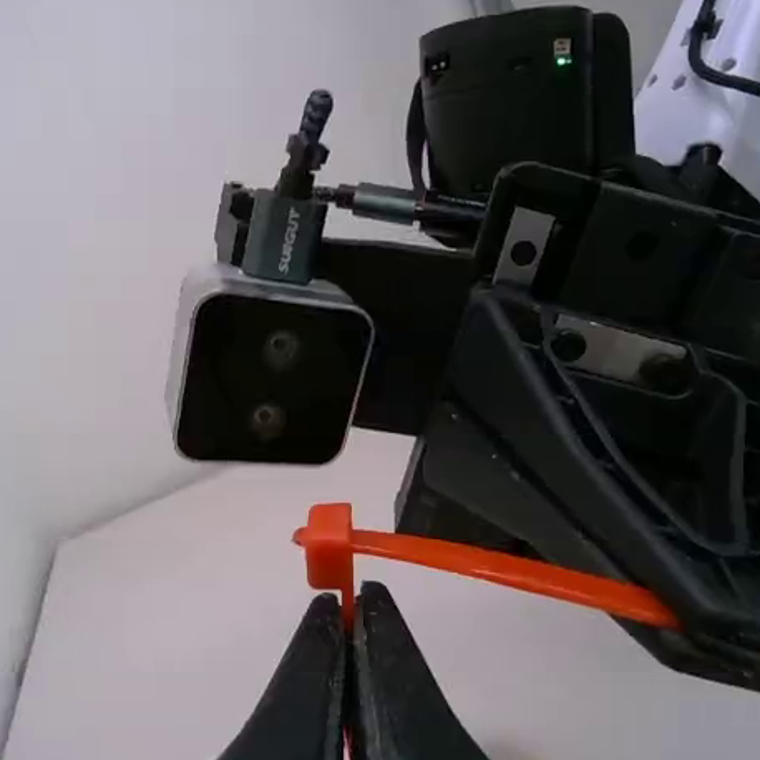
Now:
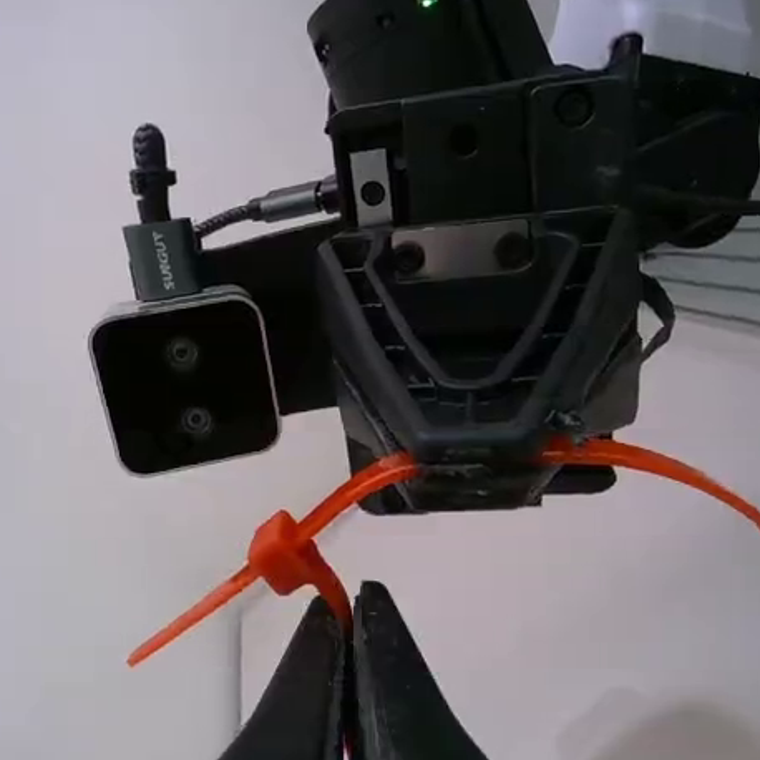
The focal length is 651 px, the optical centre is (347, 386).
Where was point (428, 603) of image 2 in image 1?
[266, 588]
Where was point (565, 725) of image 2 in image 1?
hidden
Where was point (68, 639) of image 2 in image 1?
out of view
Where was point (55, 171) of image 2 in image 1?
[20, 18]
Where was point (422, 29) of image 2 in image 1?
moved
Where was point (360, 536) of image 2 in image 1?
[211, 504]
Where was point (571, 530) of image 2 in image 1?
hidden
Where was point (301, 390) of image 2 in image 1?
moved
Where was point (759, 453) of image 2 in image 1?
hidden
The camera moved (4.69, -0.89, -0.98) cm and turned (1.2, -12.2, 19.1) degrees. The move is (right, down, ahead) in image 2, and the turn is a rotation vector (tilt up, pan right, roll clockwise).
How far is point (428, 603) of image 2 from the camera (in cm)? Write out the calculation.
Match in image 1: (266, 588)
Lens distortion: small
Corrected for the turn = (266, 588) rotated by (-1.2, 12.2, -19.1) degrees = (477, 597)
Shift in x = 477 - 428 = 49 px
Pixels from centre = 477 - 347 = 130 px
Depth = (focal length * move right - pixels from centre * move ahead) / shift = (651 * 4.69 - 130 * (-0.98)) / 49 = (3053.19 - (-127.4)) / 49 = 3180.59 / 49 = 64.9 cm
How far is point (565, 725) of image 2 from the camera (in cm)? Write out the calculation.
Match in image 1: hidden, so can't triangulate
Estimated depth ≈ 44.4 cm
